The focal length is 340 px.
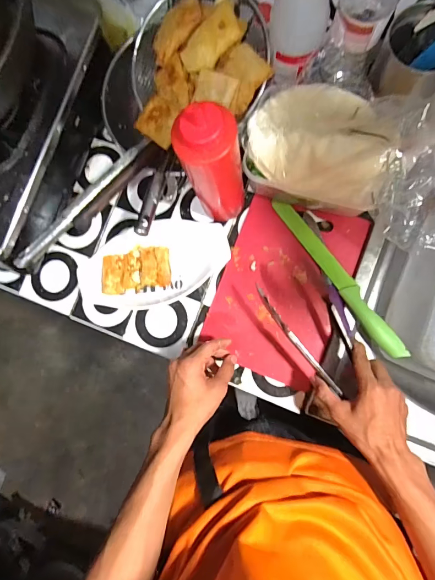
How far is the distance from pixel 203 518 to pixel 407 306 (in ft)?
1.39

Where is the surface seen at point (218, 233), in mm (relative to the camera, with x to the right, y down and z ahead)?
(2, -89, 535)

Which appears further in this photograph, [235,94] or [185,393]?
[235,94]

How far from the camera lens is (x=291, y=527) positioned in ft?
1.08

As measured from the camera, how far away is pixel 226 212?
0.52m

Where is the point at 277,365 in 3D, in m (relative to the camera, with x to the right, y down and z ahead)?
(0.091, 0.114, 0.515)

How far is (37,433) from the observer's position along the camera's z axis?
1325 mm

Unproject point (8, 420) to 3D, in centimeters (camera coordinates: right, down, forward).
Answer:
(-81.1, 50.7, 132.4)

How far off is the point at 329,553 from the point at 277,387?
22.0 centimetres

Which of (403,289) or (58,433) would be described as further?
(58,433)

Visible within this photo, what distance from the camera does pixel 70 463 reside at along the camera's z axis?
4.243 feet

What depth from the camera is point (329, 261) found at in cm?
50.7

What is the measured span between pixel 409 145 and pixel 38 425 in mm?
1487

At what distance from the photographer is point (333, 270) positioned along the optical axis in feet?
1.65

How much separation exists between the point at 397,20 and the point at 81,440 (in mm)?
1473

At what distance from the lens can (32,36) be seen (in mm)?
418

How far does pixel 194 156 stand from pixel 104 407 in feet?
3.90

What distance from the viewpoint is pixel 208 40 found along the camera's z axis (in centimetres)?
45.7

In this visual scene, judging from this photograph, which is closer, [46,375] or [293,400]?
[293,400]

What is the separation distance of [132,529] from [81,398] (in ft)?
3.58

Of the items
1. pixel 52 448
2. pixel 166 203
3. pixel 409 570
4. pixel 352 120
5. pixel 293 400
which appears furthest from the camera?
pixel 52 448

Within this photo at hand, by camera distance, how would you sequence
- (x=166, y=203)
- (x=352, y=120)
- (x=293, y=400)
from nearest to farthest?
(x=352, y=120) → (x=293, y=400) → (x=166, y=203)

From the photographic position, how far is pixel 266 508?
0.34 metres
